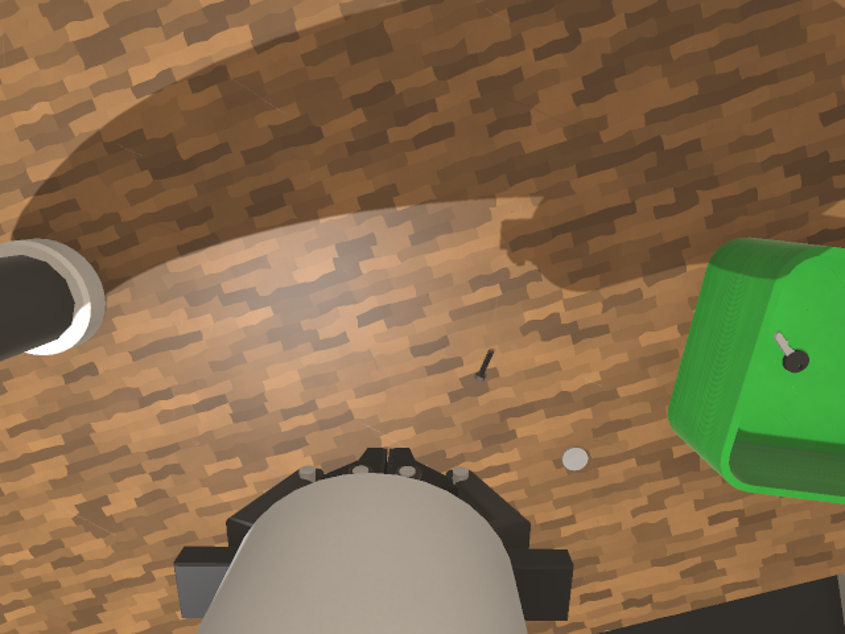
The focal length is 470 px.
If the hand keeps moving straight where it points, how far until the fingertips are level with the coin? (Unit: m) Just the number.
0.224
whats the distance to the key from the gripper fingers
(Unit: m) Just the number.
0.378
Please estimate how far point column 236, row 425 lies ahead of the gripper tips along its pointing axis. (Unit: m) Just the number.
0.231
I'm teleoperating. How do I nudge the gripper in its own frame to get to point column 156, row 122? (Unit: m)
left 0.184; up 0.135; forward 0.238
